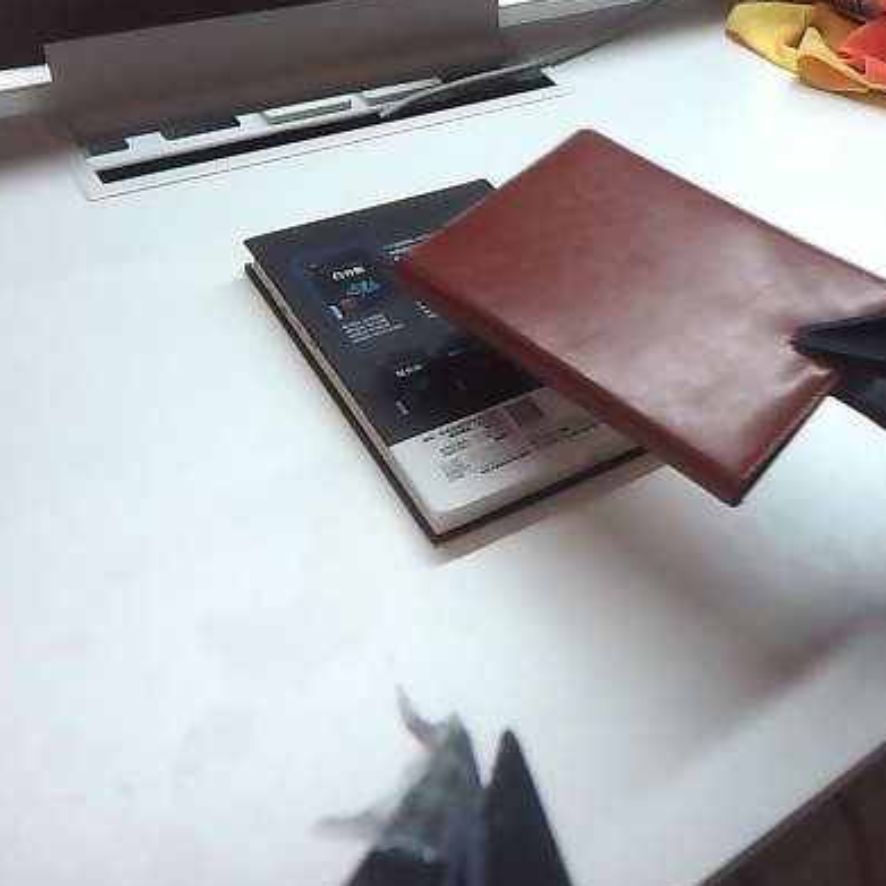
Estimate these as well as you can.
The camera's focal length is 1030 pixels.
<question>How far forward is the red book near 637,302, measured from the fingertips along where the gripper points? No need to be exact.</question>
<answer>16 in.</answer>
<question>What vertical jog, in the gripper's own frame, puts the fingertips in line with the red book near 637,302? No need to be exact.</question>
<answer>Down by 6 in.</answer>
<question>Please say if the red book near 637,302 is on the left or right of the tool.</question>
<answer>Right.</answer>
